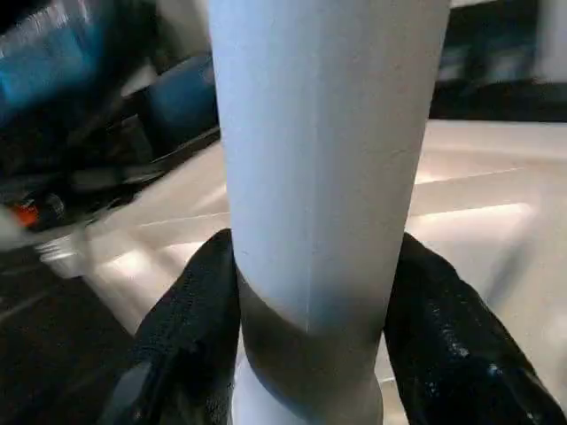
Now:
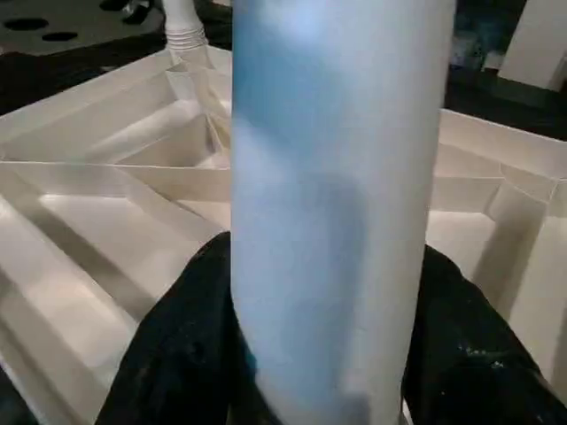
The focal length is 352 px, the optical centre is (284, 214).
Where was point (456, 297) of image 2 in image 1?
on the gripper
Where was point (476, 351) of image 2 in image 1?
on the gripper
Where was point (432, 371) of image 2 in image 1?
on the gripper
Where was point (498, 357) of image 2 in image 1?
on the gripper
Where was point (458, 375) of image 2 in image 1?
on the gripper
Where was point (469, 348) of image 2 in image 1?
on the gripper
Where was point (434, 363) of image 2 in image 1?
on the gripper
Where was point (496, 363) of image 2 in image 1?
on the gripper
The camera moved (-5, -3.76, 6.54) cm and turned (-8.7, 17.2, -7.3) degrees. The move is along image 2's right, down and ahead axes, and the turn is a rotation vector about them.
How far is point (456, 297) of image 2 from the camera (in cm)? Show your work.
Match in image 1: it moves with the camera, so can't triangulate
Depth: about 7.2 cm
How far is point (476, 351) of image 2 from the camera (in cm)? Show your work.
Match in image 1: it moves with the camera, so can't triangulate
Depth: about 6.0 cm
